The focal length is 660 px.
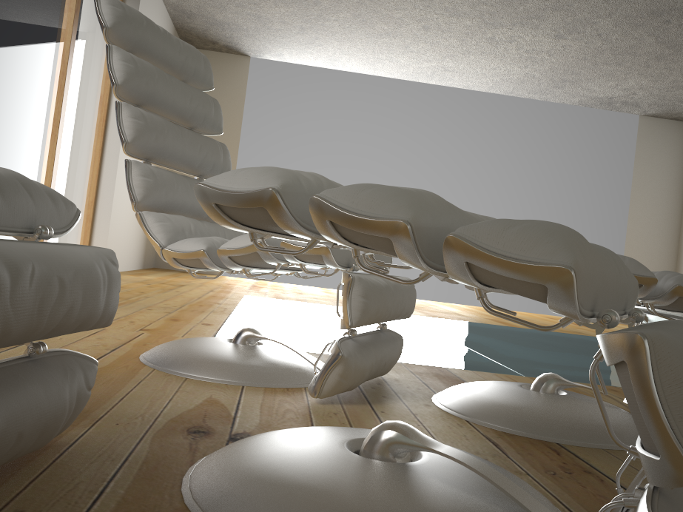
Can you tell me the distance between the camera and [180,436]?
43.6 inches

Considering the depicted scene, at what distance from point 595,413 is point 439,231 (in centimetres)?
101

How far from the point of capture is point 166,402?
4.34 feet

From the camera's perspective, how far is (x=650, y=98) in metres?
6.99

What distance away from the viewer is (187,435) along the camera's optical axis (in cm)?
112

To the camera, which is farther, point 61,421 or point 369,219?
point 61,421

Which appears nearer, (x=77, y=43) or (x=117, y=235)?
(x=77, y=43)

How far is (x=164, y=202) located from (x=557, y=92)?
6327mm

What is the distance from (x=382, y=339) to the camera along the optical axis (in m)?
1.79

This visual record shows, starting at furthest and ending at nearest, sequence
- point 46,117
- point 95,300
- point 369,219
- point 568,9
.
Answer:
point 568,9 > point 46,117 > point 95,300 > point 369,219

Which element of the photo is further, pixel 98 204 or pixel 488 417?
pixel 98 204

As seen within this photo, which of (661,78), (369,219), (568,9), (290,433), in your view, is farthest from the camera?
(661,78)

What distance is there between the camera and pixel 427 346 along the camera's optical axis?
288cm

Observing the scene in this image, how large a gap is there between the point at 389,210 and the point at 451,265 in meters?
0.08

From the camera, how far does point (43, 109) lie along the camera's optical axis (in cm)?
378

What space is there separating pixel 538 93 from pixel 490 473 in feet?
23.2

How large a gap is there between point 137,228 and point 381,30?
288 centimetres

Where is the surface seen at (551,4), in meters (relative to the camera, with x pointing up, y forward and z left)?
(1.91, 4.93, -1.59)

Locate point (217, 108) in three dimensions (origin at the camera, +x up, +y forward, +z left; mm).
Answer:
(485, 2142, 409)

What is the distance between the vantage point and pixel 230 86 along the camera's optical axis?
7.20 m

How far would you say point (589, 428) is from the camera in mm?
1446

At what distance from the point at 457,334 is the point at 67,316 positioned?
9.99 feet

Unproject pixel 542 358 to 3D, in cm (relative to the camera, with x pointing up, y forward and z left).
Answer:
(-46, 298, -91)
